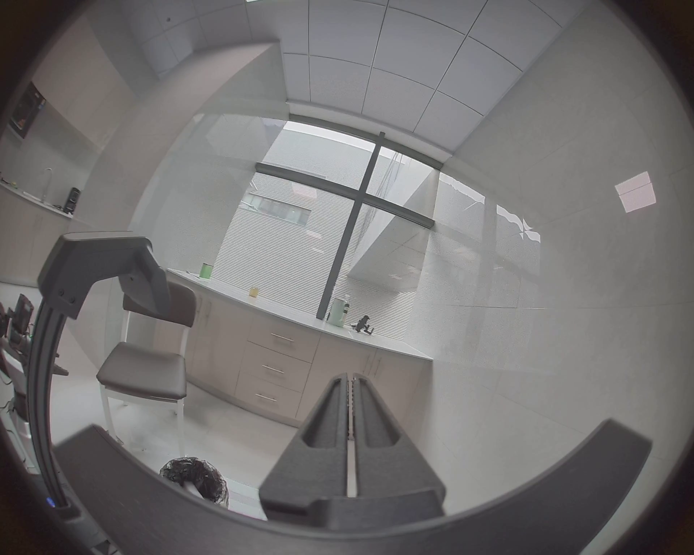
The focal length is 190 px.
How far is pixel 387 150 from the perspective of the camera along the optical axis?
6.336ft

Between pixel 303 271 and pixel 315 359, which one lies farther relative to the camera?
pixel 303 271

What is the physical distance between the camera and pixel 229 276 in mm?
1648

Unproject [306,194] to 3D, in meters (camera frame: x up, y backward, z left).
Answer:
(0.854, -1.798, 0.416)

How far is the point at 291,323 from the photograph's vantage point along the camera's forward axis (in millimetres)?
1119

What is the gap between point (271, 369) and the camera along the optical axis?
1069mm

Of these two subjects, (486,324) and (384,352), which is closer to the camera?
(486,324)

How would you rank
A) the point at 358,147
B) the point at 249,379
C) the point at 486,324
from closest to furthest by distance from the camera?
the point at 486,324 → the point at 249,379 → the point at 358,147

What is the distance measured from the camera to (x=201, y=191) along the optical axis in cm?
115.4

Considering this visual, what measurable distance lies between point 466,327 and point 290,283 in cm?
144.4

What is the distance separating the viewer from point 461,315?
1004 millimetres

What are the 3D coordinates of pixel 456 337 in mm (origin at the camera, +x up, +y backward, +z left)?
(-351, -988, -647)

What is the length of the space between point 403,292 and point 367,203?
938mm

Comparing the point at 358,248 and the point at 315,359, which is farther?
the point at 358,248

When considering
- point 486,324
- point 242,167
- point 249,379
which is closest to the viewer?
point 486,324

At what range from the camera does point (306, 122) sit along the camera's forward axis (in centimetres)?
183.6

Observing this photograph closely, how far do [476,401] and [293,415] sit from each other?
108.0cm

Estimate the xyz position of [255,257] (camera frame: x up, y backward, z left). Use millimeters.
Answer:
(206, -1694, 886)

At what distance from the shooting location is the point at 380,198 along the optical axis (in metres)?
1.792

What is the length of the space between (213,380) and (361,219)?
71.76 inches

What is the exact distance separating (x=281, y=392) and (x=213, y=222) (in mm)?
1502

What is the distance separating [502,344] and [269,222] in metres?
2.009

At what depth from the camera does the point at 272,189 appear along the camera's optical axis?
69.88 inches
